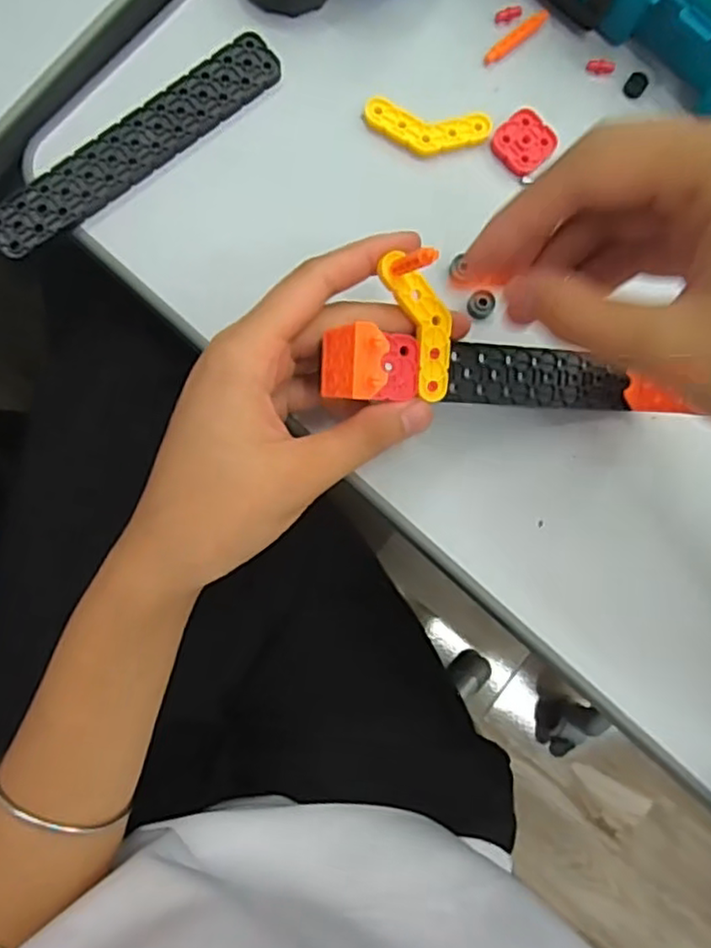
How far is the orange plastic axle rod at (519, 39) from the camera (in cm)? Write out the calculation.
Endpoints: (483, 63), (548, 12)
True size ≈ 3.9 cm
Apparent size = √((548 − 483)² + (63 − 12)²) = 83 px
Focal length ≈ 670 px
Depth = focal length × true size ÷ apparent size = 670 × 3.9 ÷ 83 = 31.5 cm
